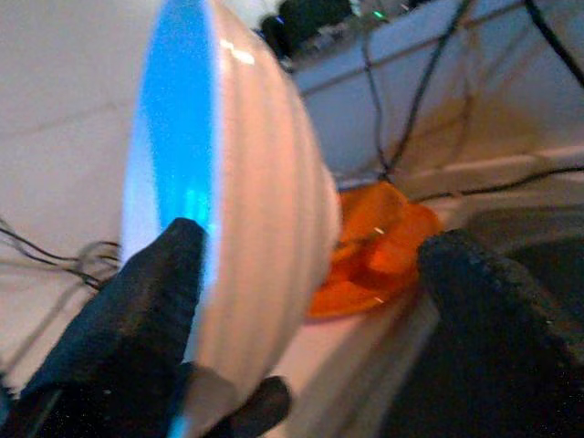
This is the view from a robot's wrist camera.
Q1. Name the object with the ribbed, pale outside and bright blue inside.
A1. It is a bowl.

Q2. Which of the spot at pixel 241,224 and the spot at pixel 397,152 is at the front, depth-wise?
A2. The spot at pixel 241,224.

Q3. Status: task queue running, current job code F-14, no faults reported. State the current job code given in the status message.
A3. The current job code is F-14.

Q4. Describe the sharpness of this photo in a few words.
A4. Blurry and grainy

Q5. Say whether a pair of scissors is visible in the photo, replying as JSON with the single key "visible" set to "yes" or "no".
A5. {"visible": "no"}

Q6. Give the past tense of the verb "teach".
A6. Taught

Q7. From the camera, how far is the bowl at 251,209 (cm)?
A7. 6.8 centimetres.

